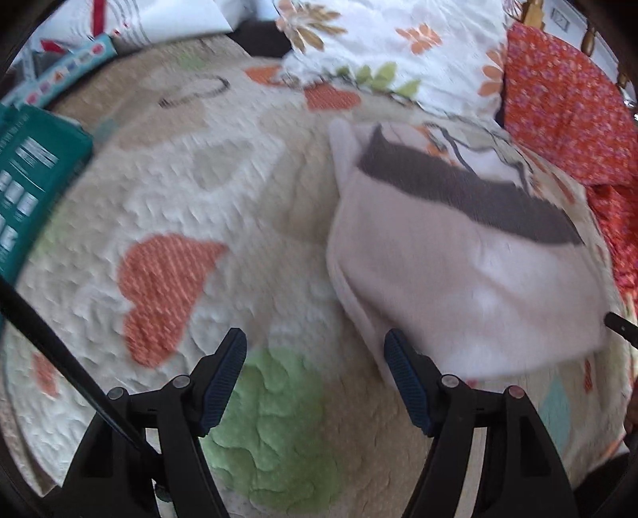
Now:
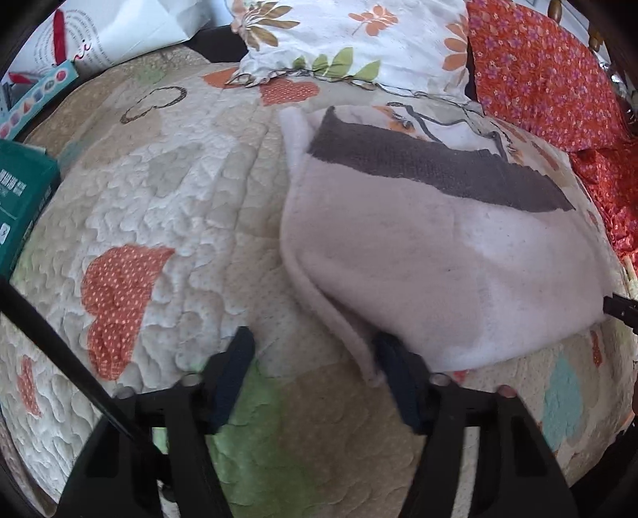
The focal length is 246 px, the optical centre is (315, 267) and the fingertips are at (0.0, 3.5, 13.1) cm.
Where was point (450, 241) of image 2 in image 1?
[474, 266]
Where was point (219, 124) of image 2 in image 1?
[266, 124]
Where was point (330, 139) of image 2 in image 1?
[377, 157]
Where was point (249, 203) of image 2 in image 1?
[299, 209]
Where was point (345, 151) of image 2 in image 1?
[389, 170]
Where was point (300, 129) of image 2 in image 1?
[348, 143]
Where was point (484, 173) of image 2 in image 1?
[508, 205]
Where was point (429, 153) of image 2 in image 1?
[461, 180]
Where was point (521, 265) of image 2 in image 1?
[531, 294]
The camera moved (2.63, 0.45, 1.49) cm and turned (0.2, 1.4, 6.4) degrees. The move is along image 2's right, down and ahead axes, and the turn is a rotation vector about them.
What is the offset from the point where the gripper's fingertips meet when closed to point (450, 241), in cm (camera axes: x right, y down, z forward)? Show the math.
In image 1: (474, 266)
Lens distortion: too large to triangulate
Depth by eye: about 14.3 cm
Right of the camera: about 8.8 cm
Down from the camera: about -1.7 cm
From the fingertips = (right, down, depth) - fingertips = (8.8, -1.7, 14.3) - (0.0, 3.5, 13.1) = (8.8, -5.2, 1.2) cm
Between the fingers? no
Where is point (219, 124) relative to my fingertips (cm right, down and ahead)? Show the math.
In image 1: (266, 124)
Lens distortion: too large to triangulate
Depth by eye: about 21.7 cm
Right of the camera: about -10.4 cm
Down from the camera: about -15.4 cm
From the fingertips = (right, down, depth) - fingertips = (-10.4, -15.4, 21.7) - (0.0, 3.5, 13.1) = (-10.4, -18.9, 8.6) cm
Between the fingers? no
